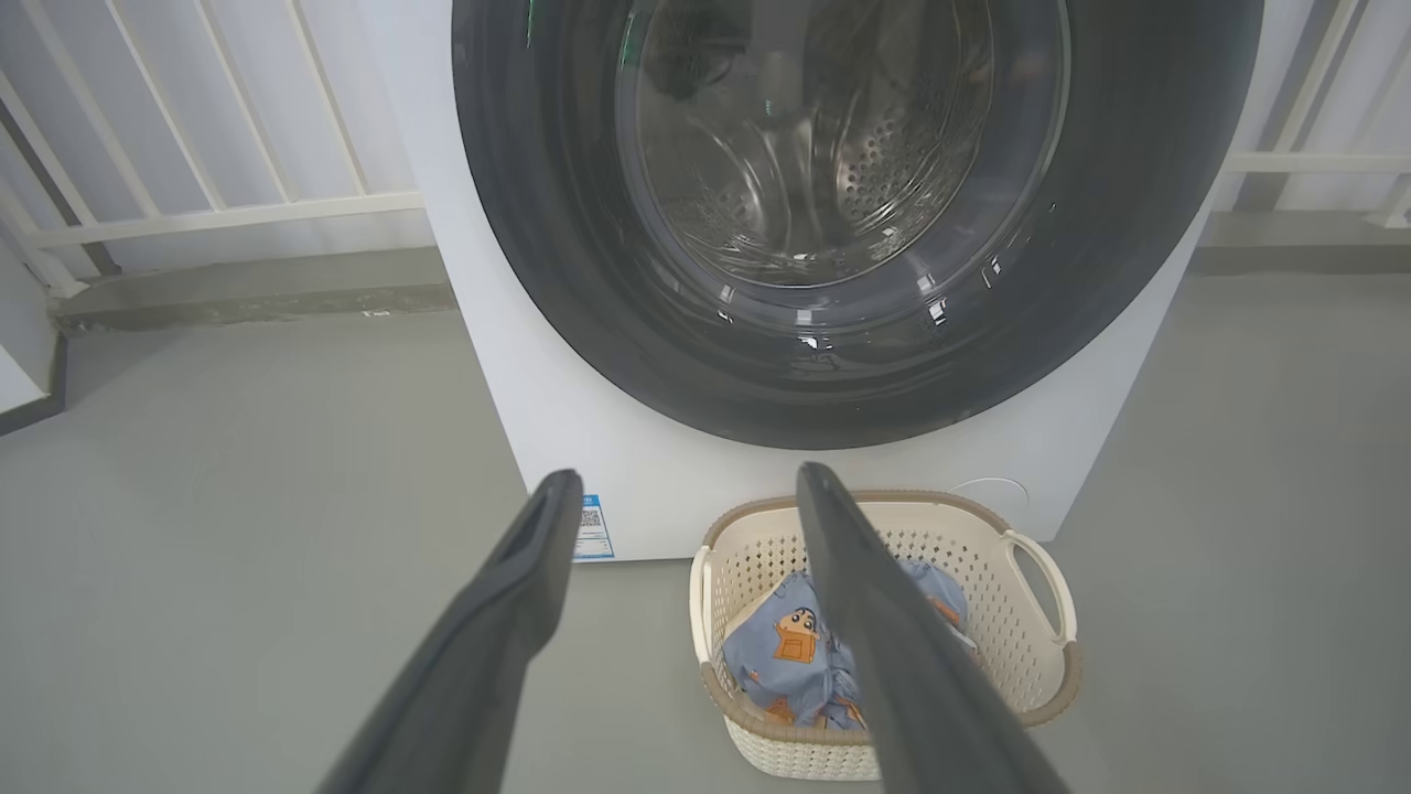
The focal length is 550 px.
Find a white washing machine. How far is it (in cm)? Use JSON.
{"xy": [820, 216], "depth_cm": 43.8}
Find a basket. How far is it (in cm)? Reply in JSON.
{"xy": [938, 530], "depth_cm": 52.3}
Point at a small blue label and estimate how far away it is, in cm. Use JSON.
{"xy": [595, 544], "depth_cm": 59.4}
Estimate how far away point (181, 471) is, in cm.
80.0
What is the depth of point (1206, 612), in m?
0.523
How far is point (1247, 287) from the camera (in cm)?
104.9
